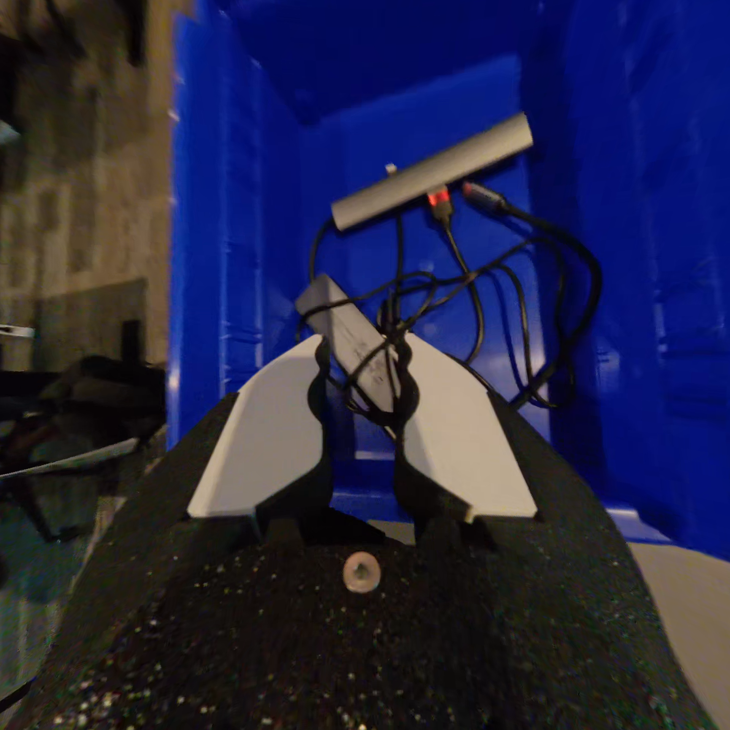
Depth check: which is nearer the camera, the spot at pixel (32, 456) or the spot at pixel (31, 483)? the spot at pixel (32, 456)
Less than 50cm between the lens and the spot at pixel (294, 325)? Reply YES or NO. YES
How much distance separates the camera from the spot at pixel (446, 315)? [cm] 20.1cm
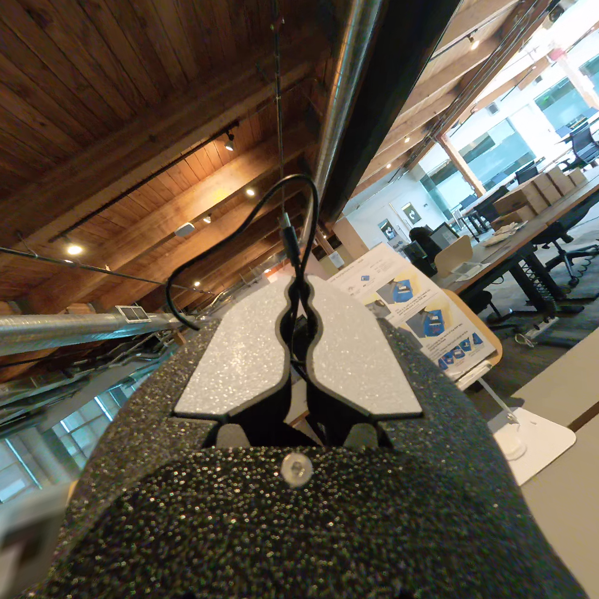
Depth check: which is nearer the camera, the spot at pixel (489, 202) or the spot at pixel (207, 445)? the spot at pixel (207, 445)
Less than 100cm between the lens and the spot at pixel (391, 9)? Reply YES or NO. NO
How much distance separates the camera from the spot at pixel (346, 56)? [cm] 198.5cm
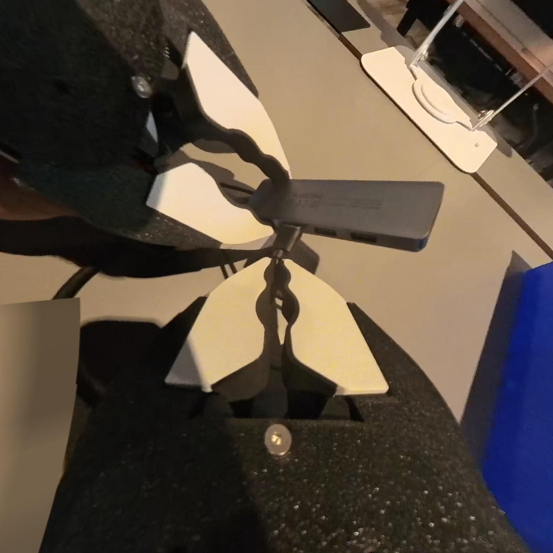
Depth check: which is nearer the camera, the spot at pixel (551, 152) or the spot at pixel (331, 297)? the spot at pixel (331, 297)
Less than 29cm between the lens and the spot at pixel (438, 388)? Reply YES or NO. YES
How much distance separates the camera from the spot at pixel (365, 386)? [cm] 6.3cm
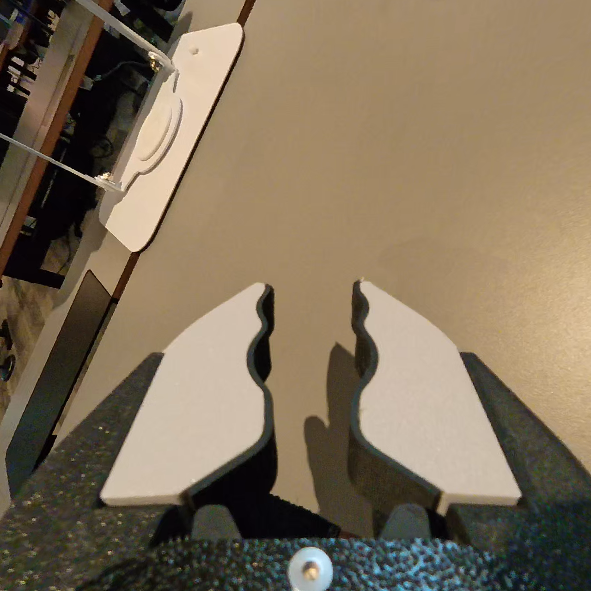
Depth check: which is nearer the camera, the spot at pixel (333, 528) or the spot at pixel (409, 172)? the spot at pixel (333, 528)
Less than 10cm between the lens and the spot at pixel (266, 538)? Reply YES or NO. NO
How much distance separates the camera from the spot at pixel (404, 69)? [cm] 20.5cm
